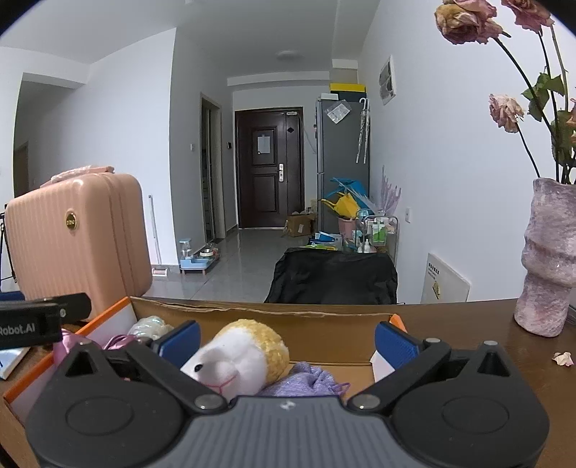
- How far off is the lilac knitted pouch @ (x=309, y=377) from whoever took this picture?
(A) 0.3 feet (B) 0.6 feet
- B
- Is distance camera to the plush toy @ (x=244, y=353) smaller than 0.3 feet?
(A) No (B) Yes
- A
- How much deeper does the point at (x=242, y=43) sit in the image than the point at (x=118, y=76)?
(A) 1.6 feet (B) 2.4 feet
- A
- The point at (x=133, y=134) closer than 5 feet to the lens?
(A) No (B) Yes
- A
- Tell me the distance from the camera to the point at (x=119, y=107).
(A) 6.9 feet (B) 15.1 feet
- A
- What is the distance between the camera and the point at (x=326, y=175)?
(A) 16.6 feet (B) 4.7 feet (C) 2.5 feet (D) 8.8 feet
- D
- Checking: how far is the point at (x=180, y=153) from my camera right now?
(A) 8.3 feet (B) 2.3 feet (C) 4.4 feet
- A
